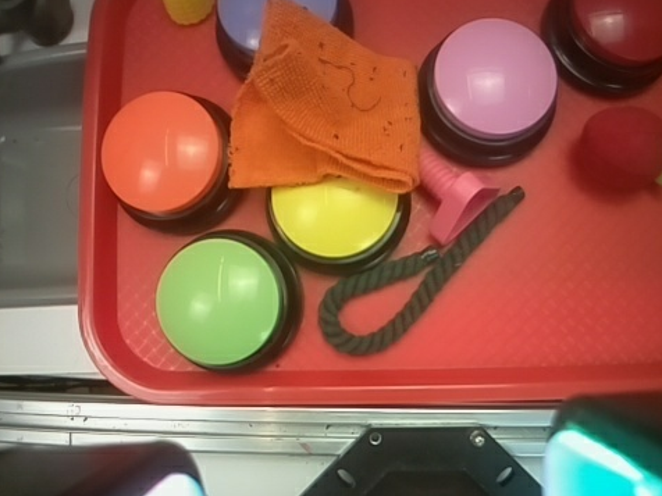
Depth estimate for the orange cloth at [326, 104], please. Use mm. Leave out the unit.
221
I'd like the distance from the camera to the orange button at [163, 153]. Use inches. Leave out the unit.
9.9
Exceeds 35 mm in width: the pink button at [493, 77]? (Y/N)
Y
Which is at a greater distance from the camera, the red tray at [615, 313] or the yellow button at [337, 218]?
red tray
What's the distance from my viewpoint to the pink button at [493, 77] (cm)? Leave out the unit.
25.5
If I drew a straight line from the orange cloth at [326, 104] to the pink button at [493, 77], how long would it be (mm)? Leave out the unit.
101
